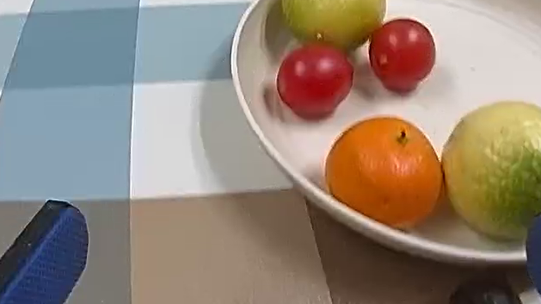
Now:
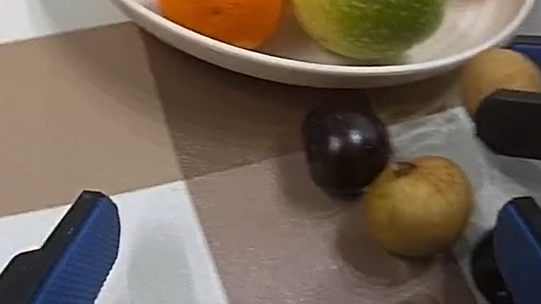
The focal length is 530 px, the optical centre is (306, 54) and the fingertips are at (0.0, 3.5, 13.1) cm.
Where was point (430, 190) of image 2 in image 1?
out of view
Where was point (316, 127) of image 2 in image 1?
[463, 301]
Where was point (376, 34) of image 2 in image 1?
[520, 221]
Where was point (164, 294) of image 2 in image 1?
out of view
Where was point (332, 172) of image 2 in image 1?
out of view
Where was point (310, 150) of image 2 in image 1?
out of view
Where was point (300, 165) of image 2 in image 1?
out of view
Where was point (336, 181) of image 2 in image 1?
out of view
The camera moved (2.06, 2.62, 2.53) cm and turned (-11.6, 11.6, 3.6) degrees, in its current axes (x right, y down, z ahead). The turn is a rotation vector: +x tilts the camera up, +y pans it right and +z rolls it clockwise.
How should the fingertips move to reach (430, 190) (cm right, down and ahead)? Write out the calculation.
In image 1: out of view, so can't triangulate
Estimated depth ~ 14.4 cm
Right of the camera ~ 3.5 cm
Down from the camera ~ 3.9 cm
From the fingertips = (right, down, depth) - fingertips = (3.5, 3.9, 14.4) - (0.0, 3.5, 13.1) = (3.5, 0.4, 1.3) cm
Would the fingertips close on that exact spot? maybe
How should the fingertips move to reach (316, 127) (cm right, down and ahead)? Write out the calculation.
In image 1: (463, 301)
Lens distortion: too large to triangulate
Estimated depth ~ 16.3 cm
Right of the camera = (x - centre x) * depth / focal length = (316 - 306) * 16.3 / 530 = 0.3 cm
Down from the camera = (y - centre y) * depth / focal length = (127 - 54) * 16.3 / 530 = 2.2 cm
From the fingertips = (right, down, depth) - fingertips = (0.3, 2.2, 16.3) - (0.0, 3.5, 13.1) = (0.3, -1.3, 3.2) cm
Would the fingertips close on that exact spot? no
